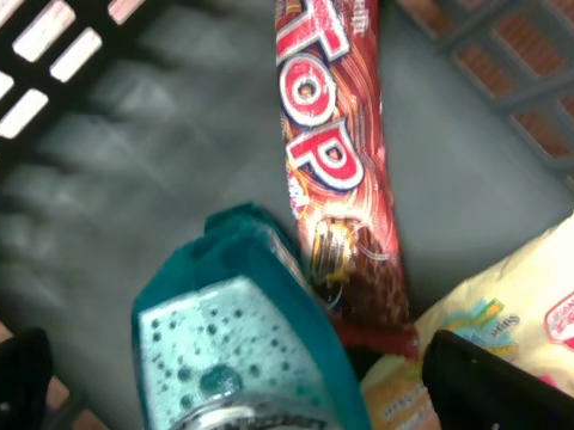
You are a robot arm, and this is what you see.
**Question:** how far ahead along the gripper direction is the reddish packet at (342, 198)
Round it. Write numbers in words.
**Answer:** three inches

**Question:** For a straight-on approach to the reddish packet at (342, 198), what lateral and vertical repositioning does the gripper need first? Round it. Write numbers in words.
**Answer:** right: two inches; up: zero inches

